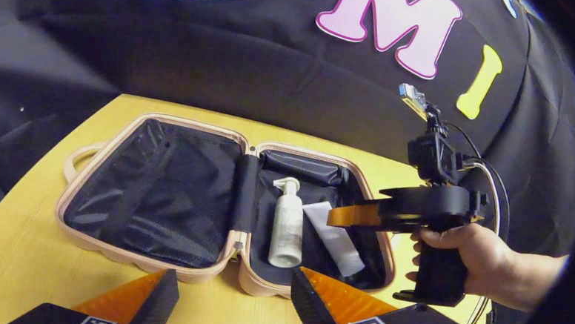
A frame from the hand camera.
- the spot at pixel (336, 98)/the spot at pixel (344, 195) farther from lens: spot at pixel (336, 98)
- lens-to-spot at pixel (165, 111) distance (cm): 54
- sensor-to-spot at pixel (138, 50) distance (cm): 41
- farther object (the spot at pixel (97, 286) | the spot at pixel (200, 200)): spot at pixel (200, 200)
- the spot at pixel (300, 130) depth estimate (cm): 66
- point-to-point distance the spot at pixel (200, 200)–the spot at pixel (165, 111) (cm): 36
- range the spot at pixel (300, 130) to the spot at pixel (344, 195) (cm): 26
